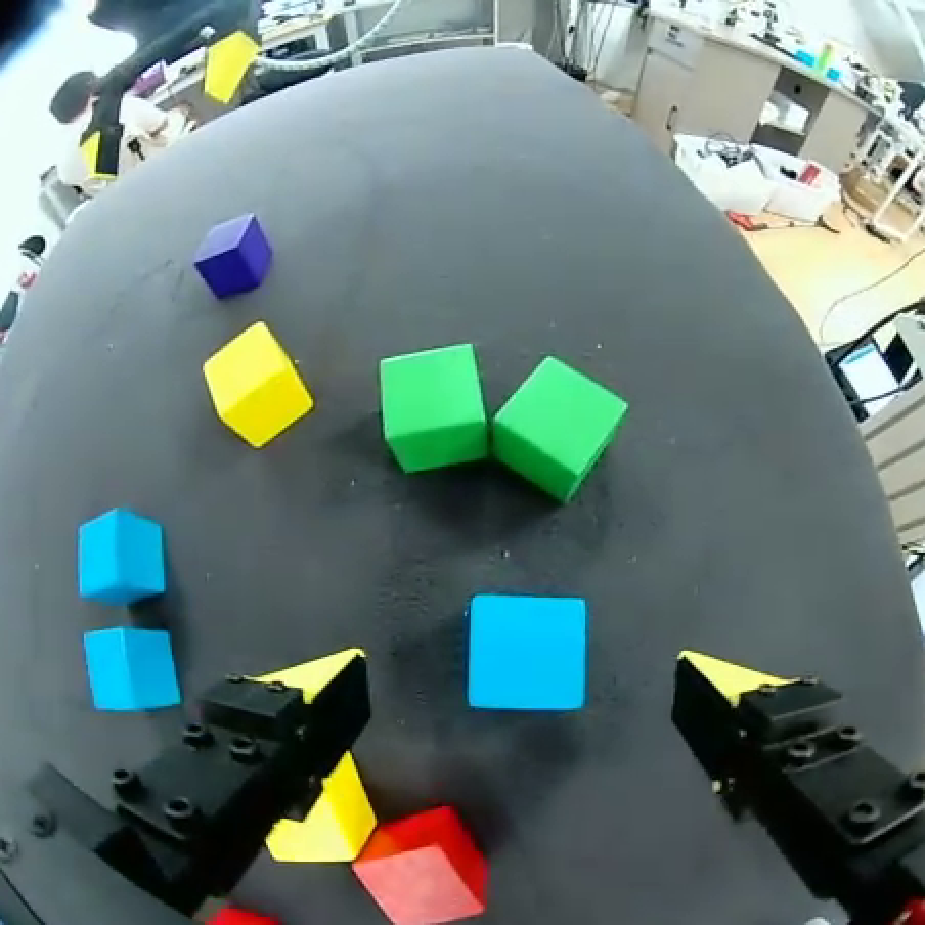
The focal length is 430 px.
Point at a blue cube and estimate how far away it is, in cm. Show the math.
Position in the image: (524, 651)
Edges: (467, 652), (588, 652)
Span in pixels = 588 - 467 = 121 px
Physical span: about 3.1 cm
Depth = focal length * physical span / span in pixels = 430 * 3.1 / 121 = 11.0 cm
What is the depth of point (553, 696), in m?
0.103
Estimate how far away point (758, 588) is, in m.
0.144
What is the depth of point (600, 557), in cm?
14.5
